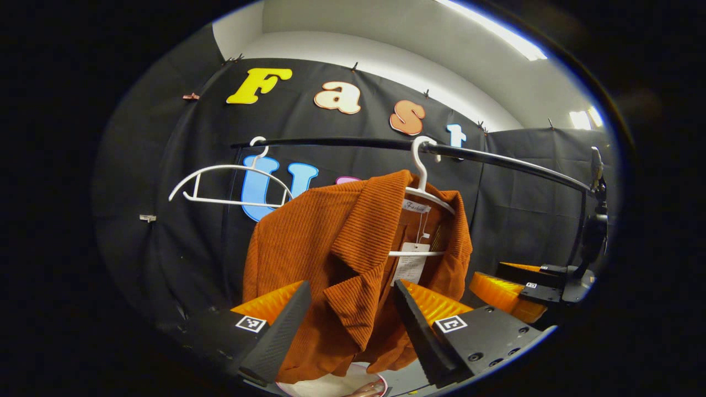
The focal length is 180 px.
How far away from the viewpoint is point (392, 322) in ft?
0.843

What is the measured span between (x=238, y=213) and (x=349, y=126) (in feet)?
2.211

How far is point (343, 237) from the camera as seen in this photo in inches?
7.27

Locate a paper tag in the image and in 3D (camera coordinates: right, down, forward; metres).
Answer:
(408, 263), at (0.089, 0.113, 0.255)

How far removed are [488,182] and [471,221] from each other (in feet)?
1.047

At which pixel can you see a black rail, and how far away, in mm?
[497,159], 192 mm

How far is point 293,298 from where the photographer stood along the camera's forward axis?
0.351 ft

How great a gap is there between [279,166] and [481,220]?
1.200 meters

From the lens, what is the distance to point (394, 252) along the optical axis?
9.33 inches

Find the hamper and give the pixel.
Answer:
(380, 383)

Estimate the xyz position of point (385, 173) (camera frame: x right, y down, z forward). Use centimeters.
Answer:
(15.1, -14.6, 80.8)

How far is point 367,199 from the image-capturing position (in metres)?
0.192

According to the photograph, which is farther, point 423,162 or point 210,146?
point 423,162

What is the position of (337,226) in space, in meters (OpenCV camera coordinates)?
(-0.017, 0.032, 0.195)

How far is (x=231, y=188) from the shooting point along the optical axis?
442 mm

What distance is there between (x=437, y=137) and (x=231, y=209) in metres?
1.141

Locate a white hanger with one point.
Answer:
[422, 187]

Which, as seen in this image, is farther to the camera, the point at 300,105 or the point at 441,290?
the point at 300,105

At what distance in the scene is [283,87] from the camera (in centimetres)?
67.8

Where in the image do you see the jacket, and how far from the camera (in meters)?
(342, 259), 0.180 meters

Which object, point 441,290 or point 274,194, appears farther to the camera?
point 274,194

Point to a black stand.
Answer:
(593, 237)

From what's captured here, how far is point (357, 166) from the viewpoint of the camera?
30.62 inches
